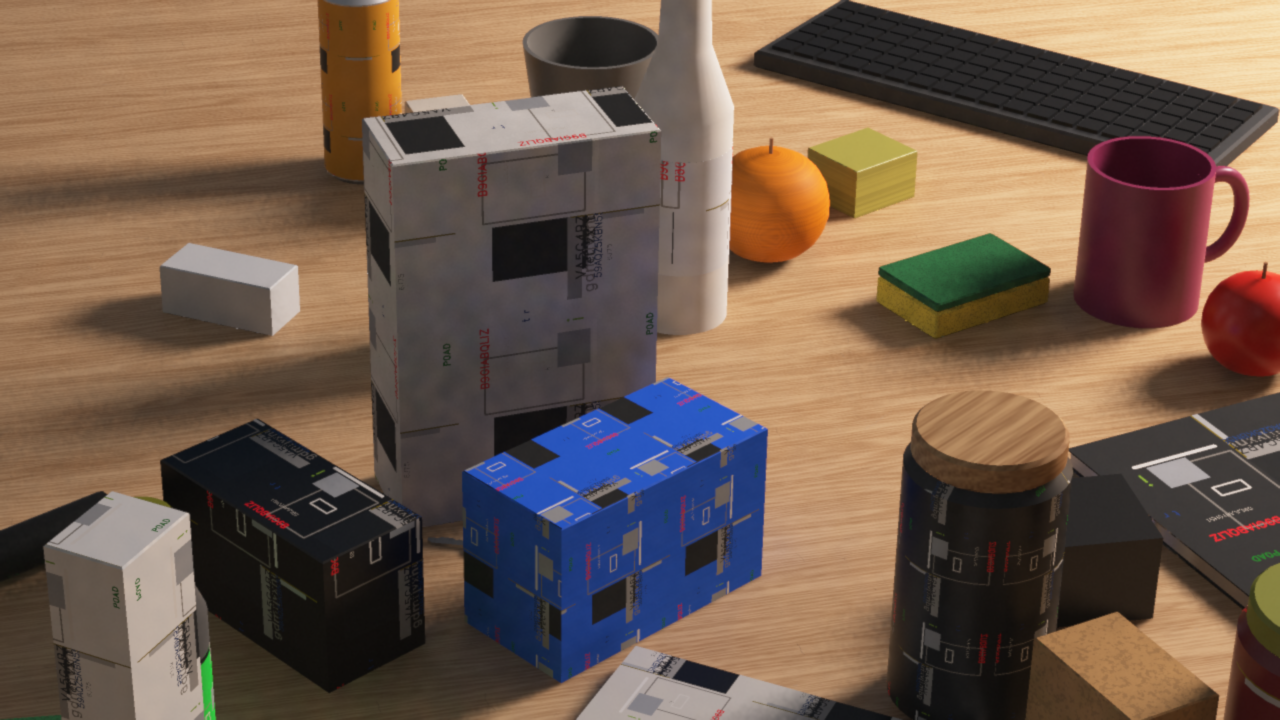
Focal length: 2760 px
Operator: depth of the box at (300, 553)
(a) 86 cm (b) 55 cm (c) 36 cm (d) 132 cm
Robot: (d) 132 cm
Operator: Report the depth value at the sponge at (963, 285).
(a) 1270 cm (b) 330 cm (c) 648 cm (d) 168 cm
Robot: (d) 168 cm
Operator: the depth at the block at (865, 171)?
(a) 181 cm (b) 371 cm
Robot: (a) 181 cm
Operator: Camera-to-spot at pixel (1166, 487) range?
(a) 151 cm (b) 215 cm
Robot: (a) 151 cm
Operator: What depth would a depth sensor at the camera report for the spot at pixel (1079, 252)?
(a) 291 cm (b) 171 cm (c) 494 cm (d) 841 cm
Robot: (b) 171 cm
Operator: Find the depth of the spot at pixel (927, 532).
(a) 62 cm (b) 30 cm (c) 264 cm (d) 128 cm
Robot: (d) 128 cm
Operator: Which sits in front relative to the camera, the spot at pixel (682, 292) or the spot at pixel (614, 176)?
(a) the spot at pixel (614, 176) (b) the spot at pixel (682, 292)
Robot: (a) the spot at pixel (614, 176)
